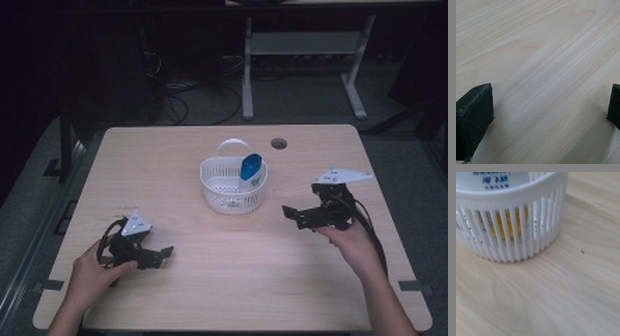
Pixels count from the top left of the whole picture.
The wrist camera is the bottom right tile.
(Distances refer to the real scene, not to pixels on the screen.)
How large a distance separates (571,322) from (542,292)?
0.130 ft

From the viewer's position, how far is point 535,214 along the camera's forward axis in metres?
0.20

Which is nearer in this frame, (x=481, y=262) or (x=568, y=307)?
(x=568, y=307)

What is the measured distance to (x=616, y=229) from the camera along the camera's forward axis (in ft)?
0.90

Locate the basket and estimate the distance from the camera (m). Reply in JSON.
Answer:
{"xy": [506, 234], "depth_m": 0.203}

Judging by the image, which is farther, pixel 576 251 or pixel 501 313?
pixel 576 251

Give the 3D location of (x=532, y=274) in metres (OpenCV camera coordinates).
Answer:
(-0.006, 0.022, 0.239)

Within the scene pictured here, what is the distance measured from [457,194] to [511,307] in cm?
11.6

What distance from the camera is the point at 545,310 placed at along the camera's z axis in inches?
8.45

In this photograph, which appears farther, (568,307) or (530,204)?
(568,307)

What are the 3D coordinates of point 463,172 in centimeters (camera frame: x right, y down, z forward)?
(-5.7, -6.2, 16.3)

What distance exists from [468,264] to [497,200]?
10.6 centimetres

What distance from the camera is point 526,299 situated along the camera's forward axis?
0.726ft

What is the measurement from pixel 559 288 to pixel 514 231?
0.07m

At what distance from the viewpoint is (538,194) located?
180 mm

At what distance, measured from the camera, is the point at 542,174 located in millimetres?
244

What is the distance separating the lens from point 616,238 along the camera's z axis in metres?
0.26

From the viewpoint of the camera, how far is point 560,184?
7.64 inches
